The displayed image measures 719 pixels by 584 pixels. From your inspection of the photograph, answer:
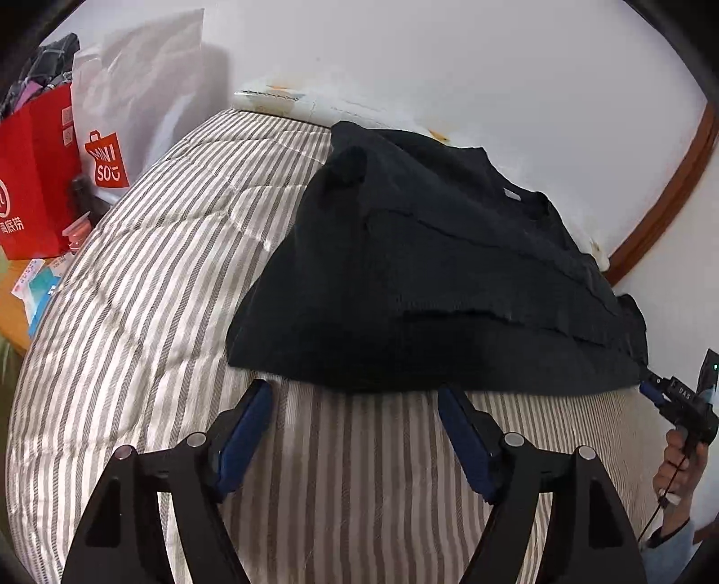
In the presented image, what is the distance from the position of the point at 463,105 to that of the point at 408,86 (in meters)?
0.092

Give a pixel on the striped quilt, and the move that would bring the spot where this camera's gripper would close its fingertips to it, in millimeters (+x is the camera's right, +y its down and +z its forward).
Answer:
[157, 291], offset (-105, -43, -6)

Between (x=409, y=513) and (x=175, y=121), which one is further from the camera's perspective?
(x=175, y=121)

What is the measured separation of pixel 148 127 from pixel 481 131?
1.620ft

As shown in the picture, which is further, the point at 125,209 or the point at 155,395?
the point at 125,209

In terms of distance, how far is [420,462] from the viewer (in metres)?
0.119

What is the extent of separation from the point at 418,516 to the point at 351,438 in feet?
0.175

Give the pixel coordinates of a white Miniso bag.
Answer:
[117, 116]

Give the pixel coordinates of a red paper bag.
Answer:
[32,170]

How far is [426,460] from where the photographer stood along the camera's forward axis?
0.121 metres

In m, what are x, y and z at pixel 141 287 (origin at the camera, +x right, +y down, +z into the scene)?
(-0.116, -0.010, 0.121)

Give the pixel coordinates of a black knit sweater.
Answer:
(427,269)

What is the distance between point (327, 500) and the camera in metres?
0.097

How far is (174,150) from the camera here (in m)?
0.203

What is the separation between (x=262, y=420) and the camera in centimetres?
10.0

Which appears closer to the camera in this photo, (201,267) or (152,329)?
(152,329)

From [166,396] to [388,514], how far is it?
0.370 ft

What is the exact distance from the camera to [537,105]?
0.948 feet

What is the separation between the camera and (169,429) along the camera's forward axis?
0.300 ft

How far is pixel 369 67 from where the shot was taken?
0.940 feet

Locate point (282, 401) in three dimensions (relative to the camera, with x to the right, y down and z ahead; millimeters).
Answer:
(-31, 43, 118)
